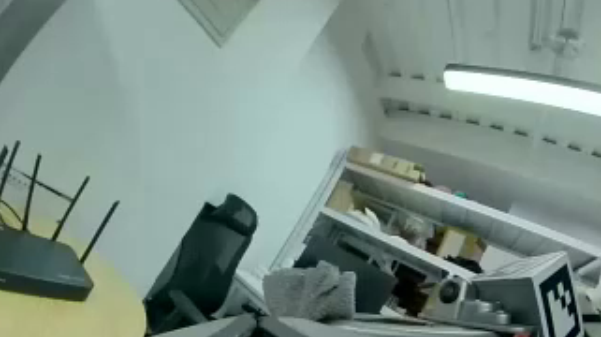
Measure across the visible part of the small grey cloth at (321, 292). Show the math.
Actual size ≈ 5.3 cm
Edge pixels: (264, 292), (354, 292)
Size in pixels = 354 - 264 = 90 px
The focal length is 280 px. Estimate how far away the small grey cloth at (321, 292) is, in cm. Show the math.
Distance = focal length × actual size / size in pixels = 280 × 5.3 / 90 = 16.5 cm
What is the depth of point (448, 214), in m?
2.053
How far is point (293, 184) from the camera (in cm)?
208.6
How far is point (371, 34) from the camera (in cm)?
236.3
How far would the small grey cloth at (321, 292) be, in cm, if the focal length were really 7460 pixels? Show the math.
Distance = focal length × actual size / size in pixels = 7460 × 5.3 / 90 = 439.3 cm
